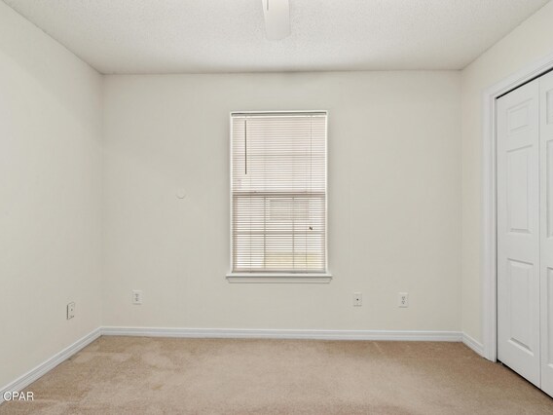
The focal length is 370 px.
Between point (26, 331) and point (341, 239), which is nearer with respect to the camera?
point (26, 331)

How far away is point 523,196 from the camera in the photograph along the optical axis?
269 centimetres

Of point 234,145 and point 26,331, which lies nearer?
point 26,331

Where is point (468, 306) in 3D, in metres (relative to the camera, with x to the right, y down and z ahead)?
(1.76, 0.91, 3.36)

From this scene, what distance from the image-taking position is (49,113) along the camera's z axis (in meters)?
2.84

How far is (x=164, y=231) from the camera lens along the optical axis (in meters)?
3.61

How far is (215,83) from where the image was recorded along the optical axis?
3604mm

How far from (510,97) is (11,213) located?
369 centimetres

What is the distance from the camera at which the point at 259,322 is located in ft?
11.7

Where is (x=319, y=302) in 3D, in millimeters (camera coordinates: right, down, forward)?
(419, 917, 3545)

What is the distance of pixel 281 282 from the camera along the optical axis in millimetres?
3563

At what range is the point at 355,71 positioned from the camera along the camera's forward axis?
354cm

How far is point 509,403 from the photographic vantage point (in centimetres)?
237

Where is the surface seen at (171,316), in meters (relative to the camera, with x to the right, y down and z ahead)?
(-1.02, 1.06, 3.59)

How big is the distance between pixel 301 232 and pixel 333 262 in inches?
16.7

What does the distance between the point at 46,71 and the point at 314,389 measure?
307 cm

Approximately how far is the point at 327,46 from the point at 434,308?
2.58 m

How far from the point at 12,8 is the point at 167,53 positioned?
109 cm

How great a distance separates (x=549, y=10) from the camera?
2.37 metres

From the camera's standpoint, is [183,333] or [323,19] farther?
[183,333]

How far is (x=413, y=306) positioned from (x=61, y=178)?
10.9 feet
